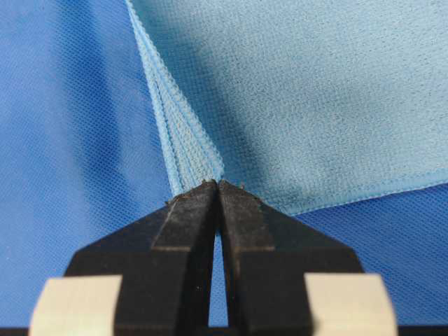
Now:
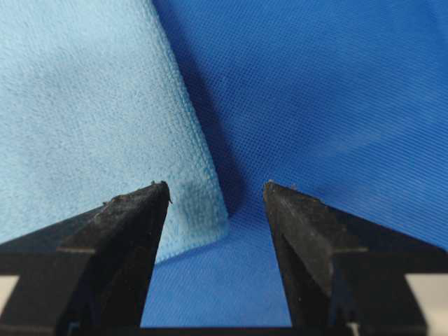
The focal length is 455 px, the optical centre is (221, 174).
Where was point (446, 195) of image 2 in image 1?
out of view
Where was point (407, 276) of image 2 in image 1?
on the gripper
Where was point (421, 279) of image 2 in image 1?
on the gripper
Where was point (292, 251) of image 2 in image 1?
on the gripper
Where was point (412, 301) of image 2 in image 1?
on the gripper
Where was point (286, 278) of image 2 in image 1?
on the gripper
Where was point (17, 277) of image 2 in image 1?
on the gripper
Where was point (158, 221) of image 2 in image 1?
on the gripper
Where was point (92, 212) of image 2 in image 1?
on the gripper
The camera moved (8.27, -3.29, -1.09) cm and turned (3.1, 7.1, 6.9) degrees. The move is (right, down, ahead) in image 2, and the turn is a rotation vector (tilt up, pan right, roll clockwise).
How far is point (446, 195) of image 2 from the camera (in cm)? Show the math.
Match in image 1: out of view, so can't triangulate
Estimated depth ≈ 18.8 cm
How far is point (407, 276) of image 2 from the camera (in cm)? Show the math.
Match in image 1: it moves with the camera, so can't triangulate
Estimated depth ≈ 8.0 cm
